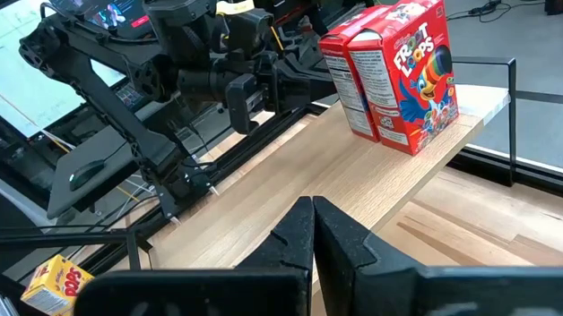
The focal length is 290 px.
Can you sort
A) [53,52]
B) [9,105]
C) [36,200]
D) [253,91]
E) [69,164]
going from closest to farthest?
[253,91]
[53,52]
[69,164]
[9,105]
[36,200]

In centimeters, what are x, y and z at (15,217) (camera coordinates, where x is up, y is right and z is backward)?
(-58.7, -263.6, -290.8)

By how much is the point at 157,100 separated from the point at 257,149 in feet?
1.137

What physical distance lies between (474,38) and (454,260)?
2.798 meters

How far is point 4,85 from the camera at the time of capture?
8.655 ft

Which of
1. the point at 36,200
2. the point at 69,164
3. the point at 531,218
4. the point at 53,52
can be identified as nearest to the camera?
the point at 531,218

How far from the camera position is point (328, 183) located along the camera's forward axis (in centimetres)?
31.0

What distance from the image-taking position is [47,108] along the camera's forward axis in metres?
2.854

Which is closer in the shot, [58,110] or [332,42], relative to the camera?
[332,42]

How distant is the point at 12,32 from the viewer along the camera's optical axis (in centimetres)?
261.2

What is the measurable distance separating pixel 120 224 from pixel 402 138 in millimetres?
753

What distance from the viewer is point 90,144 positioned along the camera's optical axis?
1.253 metres

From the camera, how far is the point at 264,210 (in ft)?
1.061

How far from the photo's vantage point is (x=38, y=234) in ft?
1.884

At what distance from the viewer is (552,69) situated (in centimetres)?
175.0

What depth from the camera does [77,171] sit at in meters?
0.956

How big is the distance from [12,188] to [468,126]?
4.042 metres

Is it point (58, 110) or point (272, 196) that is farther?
point (58, 110)

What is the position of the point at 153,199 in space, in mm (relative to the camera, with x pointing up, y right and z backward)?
(-111, -344, -787)

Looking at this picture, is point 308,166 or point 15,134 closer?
point 308,166

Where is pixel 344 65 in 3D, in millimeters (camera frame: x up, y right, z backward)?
(88, 61, -276)

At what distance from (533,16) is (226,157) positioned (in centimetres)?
288.0

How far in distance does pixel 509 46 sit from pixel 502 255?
2522 mm
